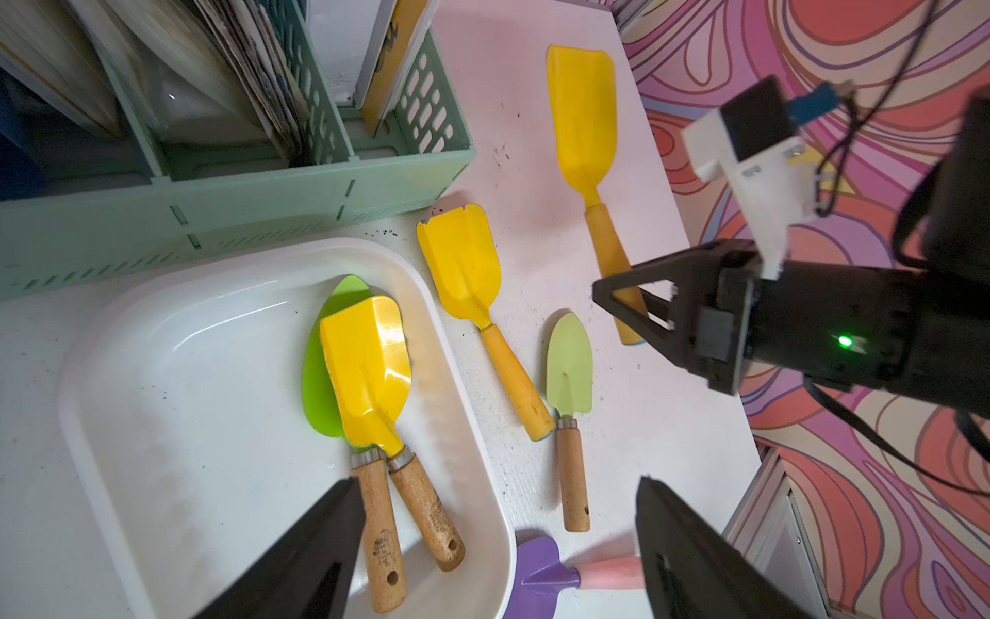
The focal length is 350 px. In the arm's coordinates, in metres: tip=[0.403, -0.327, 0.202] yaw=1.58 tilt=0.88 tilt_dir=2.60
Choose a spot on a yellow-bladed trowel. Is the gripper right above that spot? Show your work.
Yellow-bladed trowel: at (369, 363)
Where the gripper would land: (362, 440)
Error right in the image ≈ -0.003 m
Error up in the image ≈ 0.046 m
Image right, in the arm's axes = (cos(yaw), sin(yaw)) = (cos(1.58), sin(1.58)) = (-0.009, 1.000)
Image up, in the arm's axes = (-sin(yaw), cos(yaw)) = (-1.000, -0.009)
Move = error right × image right + error up × image up = -0.003 × (-0.009, 1.000) + 0.046 × (-1.000, -0.009) = (-0.046, -0.003) m
New position = tip + move = (0.403, -0.327) + (-0.046, -0.003) = (0.357, -0.330) m
Length of the move = √((-0.046)² + (-0.003)²) = 0.046 m
Lined up (within 0.02 m)? 0.046 ≥ 0.02, so no
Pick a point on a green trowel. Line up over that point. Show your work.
Green trowel: at (317, 385)
Where the gripper would land: (362, 440)
Error right in the image ≈ -0.030 m
Error up in the image ≈ 0.033 m
Image right, in the arm's axes = (cos(yaw), sin(yaw)) = (cos(1.58), sin(1.58)) = (-0.009, 1.000)
Image up, in the arm's axes = (-sin(yaw), cos(yaw)) = (-1.000, -0.009)
Move = error right × image right + error up × image up = -0.030 × (-0.009, 1.000) + 0.033 × (-1.000, -0.009) = (-0.033, -0.030) m
New position = tip + move = (0.403, -0.327) + (-0.033, -0.030) = (0.370, -0.357) m
Length of the move = √((-0.033)² + (-0.030)²) = 0.045 m
Lined up to begin with (within 0.02 m)? 0.045 ≥ 0.02, so no
